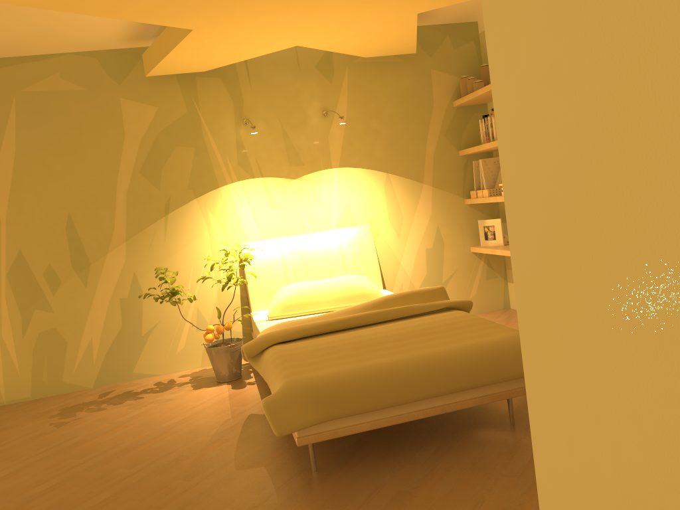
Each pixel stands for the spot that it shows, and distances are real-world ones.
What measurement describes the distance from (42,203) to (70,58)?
3.43 ft

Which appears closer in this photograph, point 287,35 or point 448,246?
point 287,35

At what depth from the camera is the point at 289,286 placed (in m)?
4.17

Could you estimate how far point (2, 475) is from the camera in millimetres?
2889

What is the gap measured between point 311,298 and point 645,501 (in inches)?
132

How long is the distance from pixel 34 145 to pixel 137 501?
2.81m

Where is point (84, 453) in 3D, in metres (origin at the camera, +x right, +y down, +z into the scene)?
(-1.32, 1.02, 3.03)

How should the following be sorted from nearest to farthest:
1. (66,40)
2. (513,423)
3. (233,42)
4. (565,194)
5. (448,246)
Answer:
(565,194)
(513,423)
(233,42)
(66,40)
(448,246)

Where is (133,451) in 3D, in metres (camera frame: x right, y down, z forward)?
(-1.04, 0.99, 2.96)

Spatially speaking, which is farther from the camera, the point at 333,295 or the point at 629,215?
the point at 333,295

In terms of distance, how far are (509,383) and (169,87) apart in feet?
10.5

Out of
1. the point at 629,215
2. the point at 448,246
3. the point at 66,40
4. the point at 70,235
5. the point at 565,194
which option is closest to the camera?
the point at 629,215

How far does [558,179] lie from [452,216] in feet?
13.9

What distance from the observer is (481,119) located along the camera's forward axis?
4.56m

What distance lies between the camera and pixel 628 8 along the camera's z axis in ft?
1.77

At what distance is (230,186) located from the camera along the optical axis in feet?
14.6

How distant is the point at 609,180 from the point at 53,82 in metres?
4.37

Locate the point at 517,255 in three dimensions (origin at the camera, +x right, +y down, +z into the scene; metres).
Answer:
(0.24, 0.00, 0.80)

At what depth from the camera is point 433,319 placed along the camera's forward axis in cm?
306

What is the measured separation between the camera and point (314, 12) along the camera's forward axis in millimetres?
3269

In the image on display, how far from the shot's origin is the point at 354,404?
7.52 feet

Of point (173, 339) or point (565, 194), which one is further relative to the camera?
point (173, 339)

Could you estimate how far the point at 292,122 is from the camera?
453 centimetres
